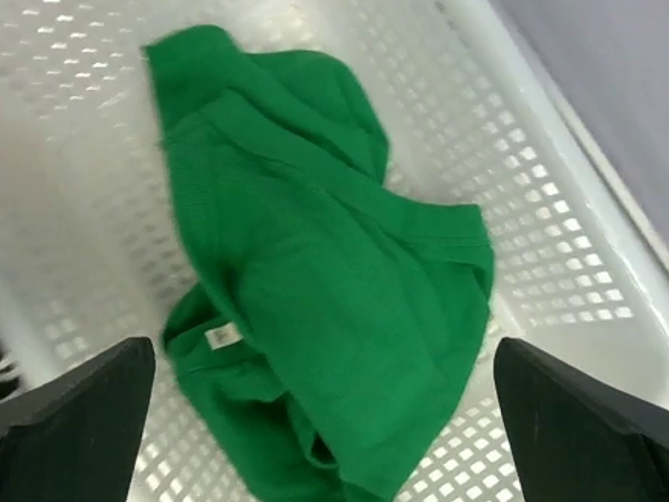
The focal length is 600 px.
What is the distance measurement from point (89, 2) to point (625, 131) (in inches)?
13.09

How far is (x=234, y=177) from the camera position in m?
0.313

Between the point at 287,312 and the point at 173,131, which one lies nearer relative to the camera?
the point at 287,312

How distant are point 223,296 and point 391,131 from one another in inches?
5.99

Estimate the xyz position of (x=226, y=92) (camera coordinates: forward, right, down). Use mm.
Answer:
(338, -61, -89)

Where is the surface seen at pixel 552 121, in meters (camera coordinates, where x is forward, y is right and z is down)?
(0.288, 0.104, -0.062)

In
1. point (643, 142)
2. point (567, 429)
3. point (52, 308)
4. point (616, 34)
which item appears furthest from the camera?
point (643, 142)

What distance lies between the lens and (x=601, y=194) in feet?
0.951

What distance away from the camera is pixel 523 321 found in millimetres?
378

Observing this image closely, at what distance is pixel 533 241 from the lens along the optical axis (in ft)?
1.097

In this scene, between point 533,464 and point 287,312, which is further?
point 287,312

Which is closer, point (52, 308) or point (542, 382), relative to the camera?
point (542, 382)

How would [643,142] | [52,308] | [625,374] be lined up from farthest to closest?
[643,142] → [625,374] → [52,308]

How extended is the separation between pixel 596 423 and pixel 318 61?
30.7cm

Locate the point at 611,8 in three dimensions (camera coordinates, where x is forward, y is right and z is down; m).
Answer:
(0.345, 0.158, -0.138)

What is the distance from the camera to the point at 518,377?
0.132 m

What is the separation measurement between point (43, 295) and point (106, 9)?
0.487ft

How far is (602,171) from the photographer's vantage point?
0.420 meters

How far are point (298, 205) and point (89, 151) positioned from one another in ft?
0.470

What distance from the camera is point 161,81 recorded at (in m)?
0.350

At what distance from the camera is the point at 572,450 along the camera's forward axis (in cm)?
10.3

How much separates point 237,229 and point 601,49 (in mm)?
250

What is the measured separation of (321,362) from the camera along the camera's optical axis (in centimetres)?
29.7
